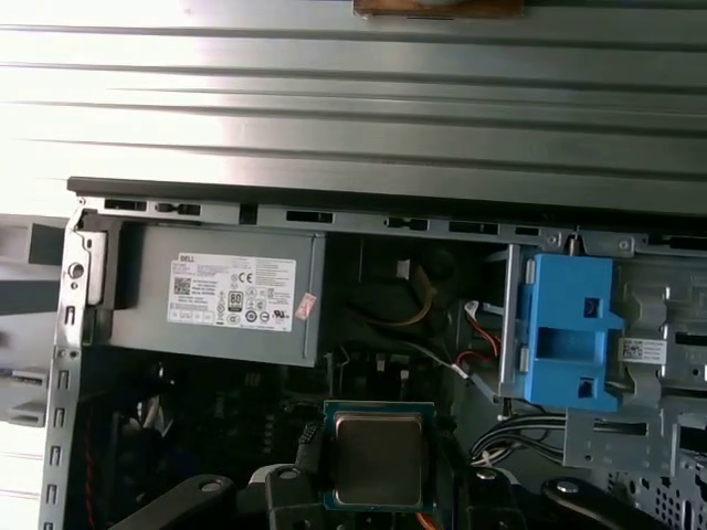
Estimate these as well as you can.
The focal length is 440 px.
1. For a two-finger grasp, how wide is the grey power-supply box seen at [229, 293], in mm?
around 76 mm
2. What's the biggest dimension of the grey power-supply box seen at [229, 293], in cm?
around 11.7 cm
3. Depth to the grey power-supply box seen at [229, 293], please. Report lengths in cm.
around 26.3 cm
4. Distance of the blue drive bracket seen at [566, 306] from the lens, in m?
around 0.234 m
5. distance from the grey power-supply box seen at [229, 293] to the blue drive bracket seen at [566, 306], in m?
around 0.191 m
